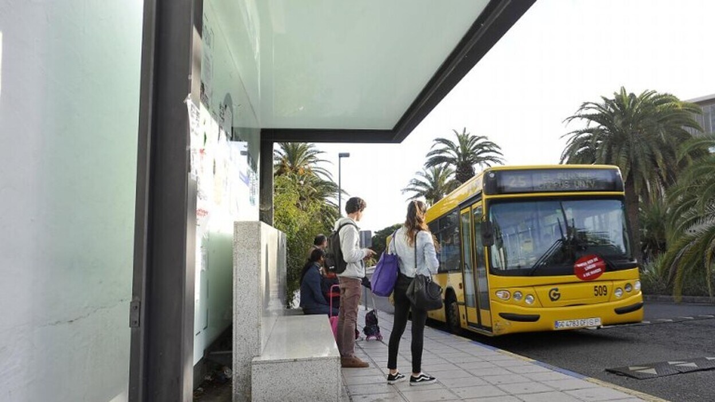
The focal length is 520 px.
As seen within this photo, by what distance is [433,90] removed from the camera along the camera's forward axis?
8.20 m

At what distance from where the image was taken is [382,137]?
11.4 m

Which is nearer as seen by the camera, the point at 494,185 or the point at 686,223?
the point at 494,185

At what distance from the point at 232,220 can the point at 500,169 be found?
16.0 ft

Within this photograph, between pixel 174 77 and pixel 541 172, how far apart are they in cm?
761

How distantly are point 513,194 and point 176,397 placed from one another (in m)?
7.33

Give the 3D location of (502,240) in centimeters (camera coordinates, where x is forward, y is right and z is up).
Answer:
(855, 239, -65)

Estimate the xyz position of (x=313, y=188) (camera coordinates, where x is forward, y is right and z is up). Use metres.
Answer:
(15.16, -1.28, 0.36)

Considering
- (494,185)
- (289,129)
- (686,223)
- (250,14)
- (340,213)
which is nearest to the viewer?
(250,14)

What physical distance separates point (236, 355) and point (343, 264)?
6.41 ft

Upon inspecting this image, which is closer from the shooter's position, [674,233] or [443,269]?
[443,269]

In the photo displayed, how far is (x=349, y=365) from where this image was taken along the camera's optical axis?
6121mm

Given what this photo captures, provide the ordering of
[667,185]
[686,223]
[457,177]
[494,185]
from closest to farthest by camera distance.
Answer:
[494,185], [686,223], [667,185], [457,177]

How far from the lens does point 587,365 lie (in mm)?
7000

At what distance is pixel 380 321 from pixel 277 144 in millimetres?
4987

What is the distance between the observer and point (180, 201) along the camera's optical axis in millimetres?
2424

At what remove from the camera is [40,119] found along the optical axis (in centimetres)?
222

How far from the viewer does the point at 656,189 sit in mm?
25375

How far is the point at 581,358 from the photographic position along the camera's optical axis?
7.58 meters

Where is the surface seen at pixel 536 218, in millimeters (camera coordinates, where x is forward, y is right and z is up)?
(8727, 3012, -294)

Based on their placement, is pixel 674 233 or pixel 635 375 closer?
pixel 635 375

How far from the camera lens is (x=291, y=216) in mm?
10914

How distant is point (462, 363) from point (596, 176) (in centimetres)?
461
